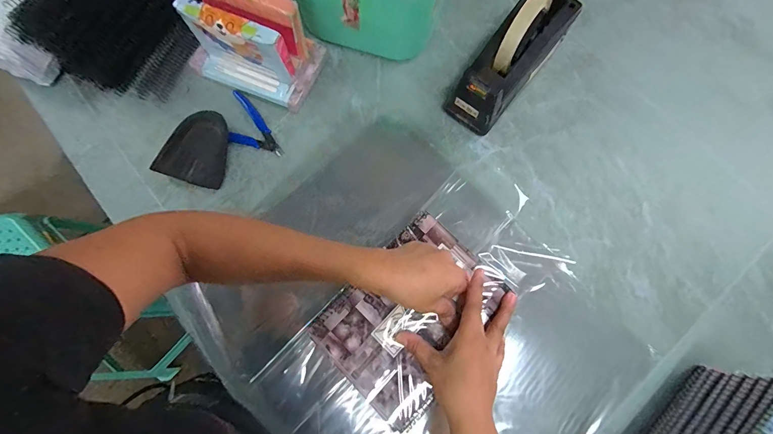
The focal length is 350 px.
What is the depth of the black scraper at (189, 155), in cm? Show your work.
Edges: (149, 167), (226, 167)
Actual size ~ 11.1 cm
Apparent size = 226 - 149 = 77 px
Distance = focal length * actual size / apparent size = 350 * 11.1 / 77 = 50.5 cm
